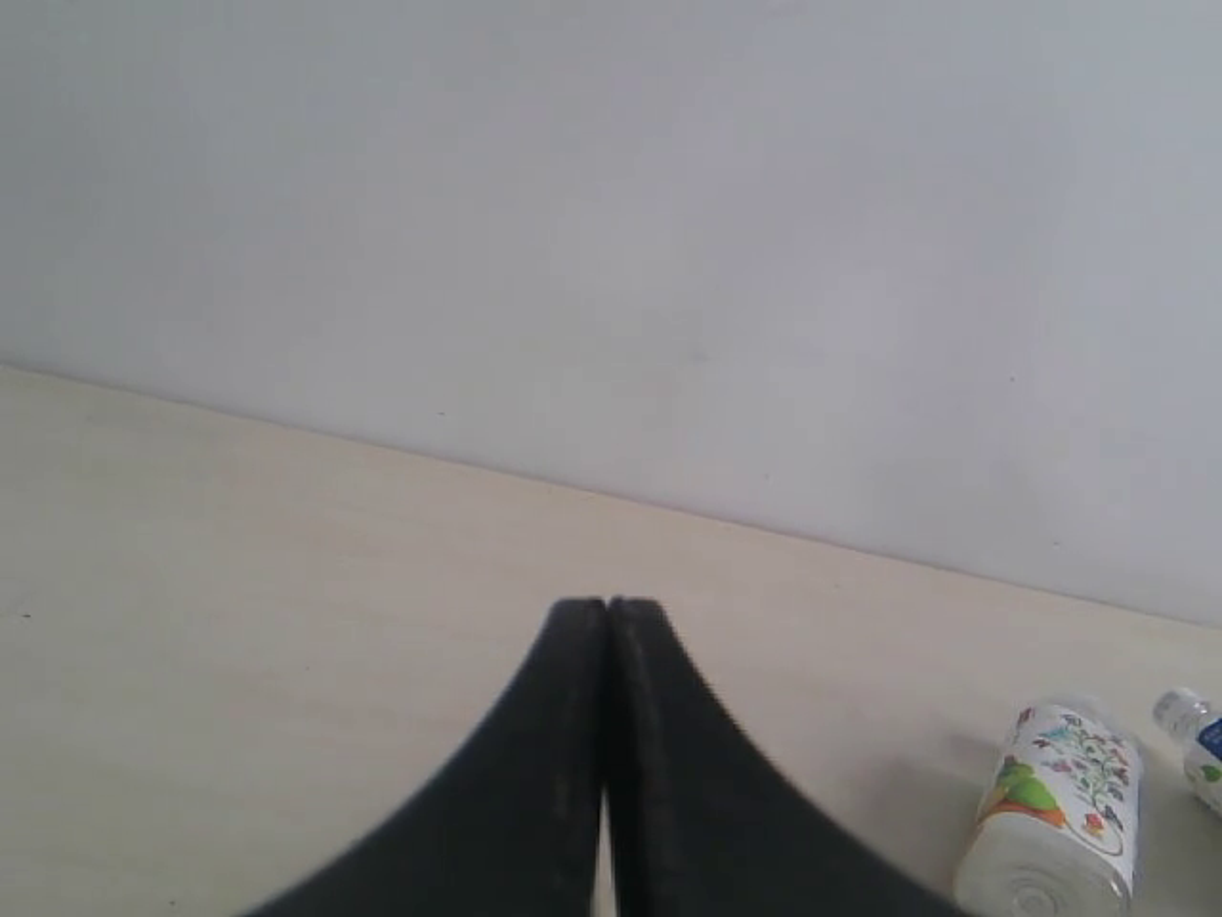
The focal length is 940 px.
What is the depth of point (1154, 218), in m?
0.629
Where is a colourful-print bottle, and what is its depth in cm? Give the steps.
Pixel: (1054, 841)
Edges: (981, 804), (1136, 813)
Span in the image = √((1136 − 981)² + (813 − 804)²) = 155 px
Real span ≈ 6.7 cm
Depth = focal length × real span / span in the image = 940 × 6.7 / 155 = 40.6 cm
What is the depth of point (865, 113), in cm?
59.3
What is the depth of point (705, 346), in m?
0.657
